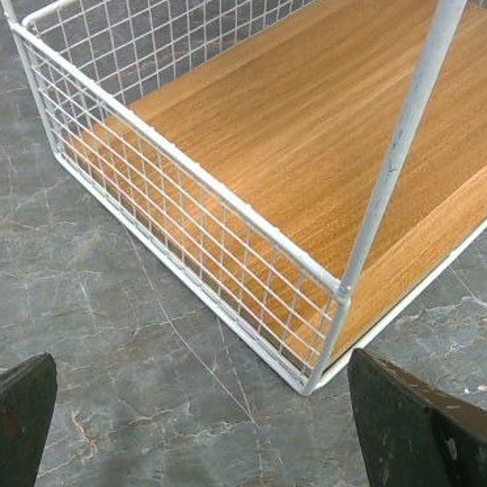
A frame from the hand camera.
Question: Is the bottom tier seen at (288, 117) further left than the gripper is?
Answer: No.

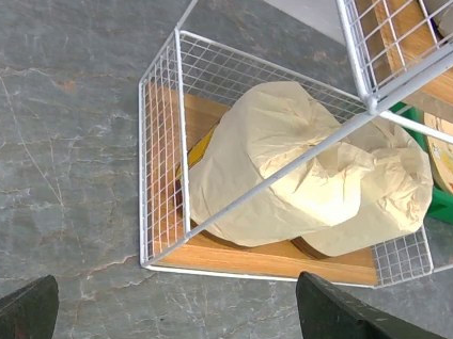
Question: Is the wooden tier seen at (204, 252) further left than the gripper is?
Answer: No.

